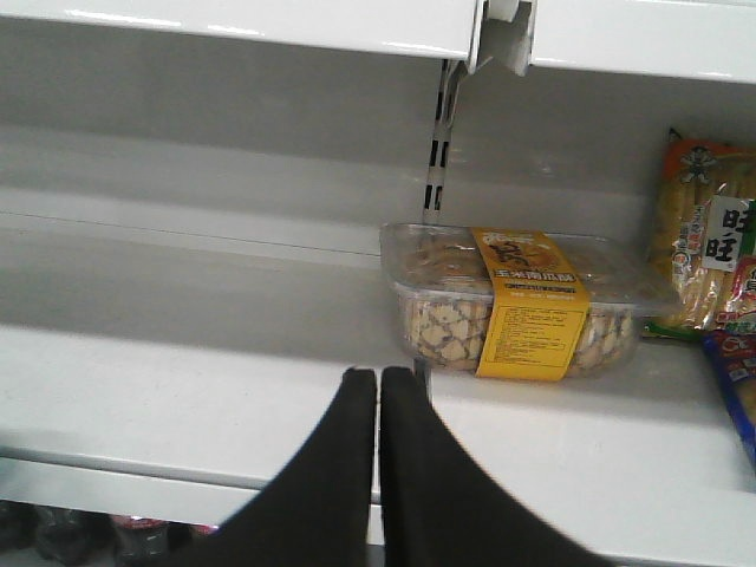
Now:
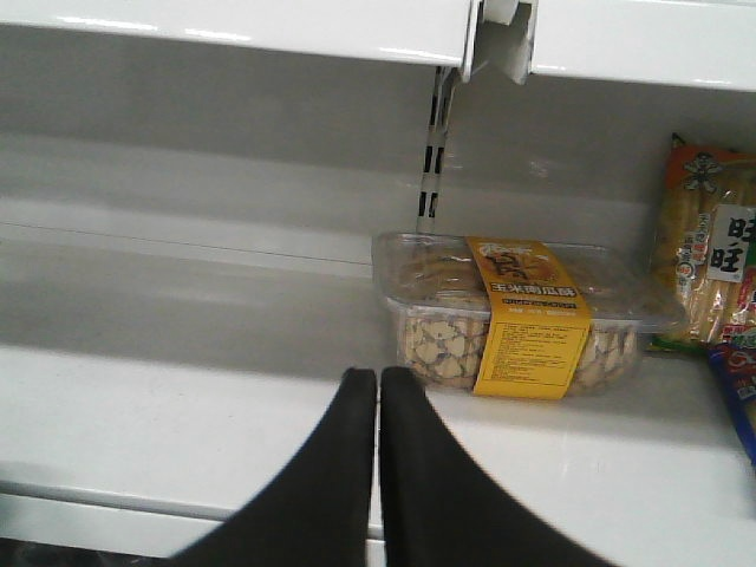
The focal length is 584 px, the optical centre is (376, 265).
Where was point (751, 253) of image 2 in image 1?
[745, 243]
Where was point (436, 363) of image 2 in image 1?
[441, 345]
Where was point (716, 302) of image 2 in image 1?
[711, 291]
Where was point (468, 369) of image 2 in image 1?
[472, 351]
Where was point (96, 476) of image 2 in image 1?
[122, 446]
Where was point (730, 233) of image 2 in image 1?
[724, 223]
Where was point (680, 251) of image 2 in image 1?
[677, 241]
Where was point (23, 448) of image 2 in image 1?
[52, 421]
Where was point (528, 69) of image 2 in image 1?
[528, 61]
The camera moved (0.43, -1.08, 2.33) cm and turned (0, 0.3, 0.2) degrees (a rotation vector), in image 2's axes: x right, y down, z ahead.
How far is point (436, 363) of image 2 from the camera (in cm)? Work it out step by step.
Match in image 1: (441, 345)
Lens distortion: small
Without the rotation = (441, 345) rotated by (0, -0.3, -0.2) degrees = (438, 345)
Parallax in y = 345 − 363 = -18 px
Pixels from centre = 345 − 265 = 80 px
Depth = (focal length × move down − pixels from centre × move ahead) / parallax = (584 × (-1.08) − 80 × 2.33) / (-18) = (-630.72 − 186.4) / (-18) = -817.12 / (-18) = 45.4 cm
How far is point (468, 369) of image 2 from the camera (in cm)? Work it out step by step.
Match in image 1: (472, 351)
Lens distortion: small
Without the rotation = (472, 351) rotated by (0, -0.3, -0.2) degrees = (469, 351)
Parallax in y = 351 − 369 = -18 px
Pixels from centre = 351 − 265 = 86 px
Depth = (focal length × move down − pixels from centre × move ahead) / parallax = (584 × (-1.08) − 86 × 2.33) / (-18) = (-630.72 − 200.38) / (-18) = -831.1 / (-18) = 46.2 cm
